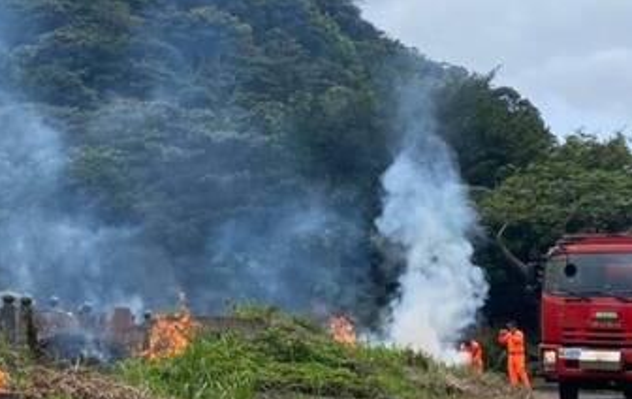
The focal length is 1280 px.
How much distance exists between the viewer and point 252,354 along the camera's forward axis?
18637 millimetres

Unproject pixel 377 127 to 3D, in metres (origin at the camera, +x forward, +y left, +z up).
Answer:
(41.93, -1.96, 2.34)

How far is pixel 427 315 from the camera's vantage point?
117 ft

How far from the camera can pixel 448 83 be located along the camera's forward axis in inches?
1711

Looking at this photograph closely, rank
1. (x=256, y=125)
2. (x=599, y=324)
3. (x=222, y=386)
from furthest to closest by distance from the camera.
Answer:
(x=256, y=125) > (x=599, y=324) > (x=222, y=386)

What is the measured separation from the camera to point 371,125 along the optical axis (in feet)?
138

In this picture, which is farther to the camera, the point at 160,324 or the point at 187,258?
the point at 187,258

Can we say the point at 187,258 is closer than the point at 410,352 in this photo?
No

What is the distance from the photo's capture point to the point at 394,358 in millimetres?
21278

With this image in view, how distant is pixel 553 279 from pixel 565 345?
1.12 meters

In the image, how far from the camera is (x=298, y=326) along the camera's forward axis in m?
21.0

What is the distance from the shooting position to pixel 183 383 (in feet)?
47.8

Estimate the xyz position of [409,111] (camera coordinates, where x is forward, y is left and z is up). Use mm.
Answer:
(42547, -3031, 2860)

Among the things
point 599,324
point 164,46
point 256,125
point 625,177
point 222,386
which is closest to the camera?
point 222,386

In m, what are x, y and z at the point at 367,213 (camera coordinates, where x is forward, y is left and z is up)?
(40.66, -1.62, -0.45)

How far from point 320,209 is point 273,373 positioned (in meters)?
22.9

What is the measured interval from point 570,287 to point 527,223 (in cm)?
1502

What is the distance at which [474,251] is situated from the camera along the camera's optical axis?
37067 millimetres

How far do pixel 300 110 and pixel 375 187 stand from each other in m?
4.38

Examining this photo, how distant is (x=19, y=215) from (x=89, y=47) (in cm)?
1607

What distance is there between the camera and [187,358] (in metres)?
16.2

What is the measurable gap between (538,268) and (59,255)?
74.7 ft

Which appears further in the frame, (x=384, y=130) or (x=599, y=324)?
(x=384, y=130)
